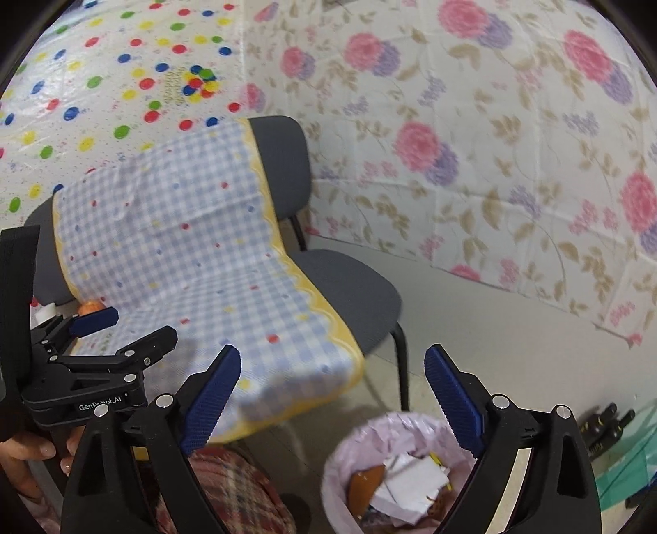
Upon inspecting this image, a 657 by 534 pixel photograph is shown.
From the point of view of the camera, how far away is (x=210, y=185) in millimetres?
497

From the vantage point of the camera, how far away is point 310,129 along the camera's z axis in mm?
626

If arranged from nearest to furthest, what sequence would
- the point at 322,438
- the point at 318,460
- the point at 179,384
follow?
the point at 179,384 < the point at 318,460 < the point at 322,438

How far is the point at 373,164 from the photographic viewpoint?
21.67 inches

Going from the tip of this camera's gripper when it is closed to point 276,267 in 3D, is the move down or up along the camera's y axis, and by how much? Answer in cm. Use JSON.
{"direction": "up", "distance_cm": 6.4}

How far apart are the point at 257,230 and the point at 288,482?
2.170ft

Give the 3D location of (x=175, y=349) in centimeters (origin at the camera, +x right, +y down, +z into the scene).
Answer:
(-22.9, 10.1, 31.1)

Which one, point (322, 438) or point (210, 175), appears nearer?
point (210, 175)

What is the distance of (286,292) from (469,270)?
39.1 cm

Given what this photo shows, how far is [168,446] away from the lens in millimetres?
47

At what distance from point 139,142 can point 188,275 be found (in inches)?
18.42

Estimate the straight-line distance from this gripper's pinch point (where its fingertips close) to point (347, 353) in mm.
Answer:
189

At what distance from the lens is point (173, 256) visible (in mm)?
507

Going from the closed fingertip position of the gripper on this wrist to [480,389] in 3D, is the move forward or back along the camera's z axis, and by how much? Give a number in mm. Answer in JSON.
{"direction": "back", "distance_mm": 55}

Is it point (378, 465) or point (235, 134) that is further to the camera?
point (235, 134)

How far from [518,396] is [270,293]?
2.286 feet

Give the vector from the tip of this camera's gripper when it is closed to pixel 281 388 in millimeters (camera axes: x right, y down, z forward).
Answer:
(-61, 92, 150)

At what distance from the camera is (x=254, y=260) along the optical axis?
0.586m

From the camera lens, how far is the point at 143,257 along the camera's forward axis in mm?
460

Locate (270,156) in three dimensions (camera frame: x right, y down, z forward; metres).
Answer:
(-0.143, -0.292, 0.532)

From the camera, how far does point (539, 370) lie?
43.7 cm

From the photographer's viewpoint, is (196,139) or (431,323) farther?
(431,323)

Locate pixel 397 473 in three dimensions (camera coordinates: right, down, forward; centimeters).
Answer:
(13.4, 38.9, 38.7)

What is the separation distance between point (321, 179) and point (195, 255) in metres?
0.403

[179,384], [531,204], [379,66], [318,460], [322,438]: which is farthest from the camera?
[322,438]

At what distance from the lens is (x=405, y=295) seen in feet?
2.183

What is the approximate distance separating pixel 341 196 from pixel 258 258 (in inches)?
11.10
